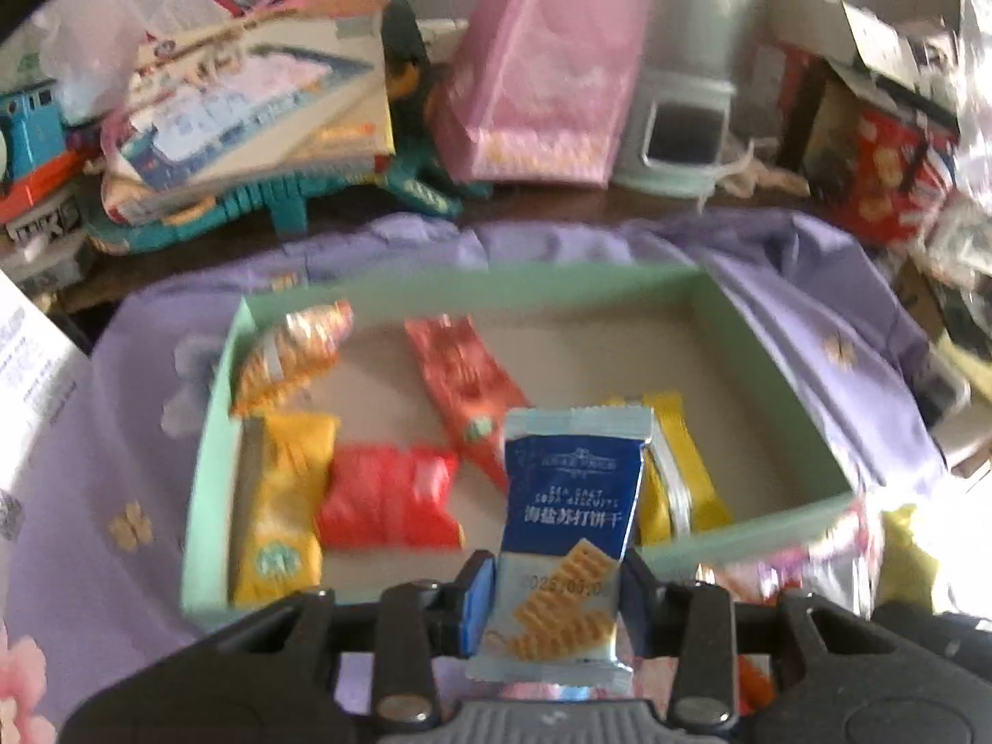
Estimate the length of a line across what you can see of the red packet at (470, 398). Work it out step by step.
True span ≈ 5.5 cm
Edge pixels: (441, 412), (511, 380)
Apparent span = sqrt((511 - 441)^2 + (412 - 380)^2) = 77 px
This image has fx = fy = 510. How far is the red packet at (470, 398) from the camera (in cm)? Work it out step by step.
Distance from the camera = focal length * true span / apparent span = 510 * 5.5 / 77 = 36.4 cm
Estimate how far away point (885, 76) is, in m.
0.562
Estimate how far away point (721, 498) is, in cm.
32.3
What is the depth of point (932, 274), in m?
0.544
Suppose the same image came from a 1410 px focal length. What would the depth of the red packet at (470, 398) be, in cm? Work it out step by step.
Distance from the camera = focal length * true span / apparent span = 1410 * 5.5 / 77 = 100.7 cm
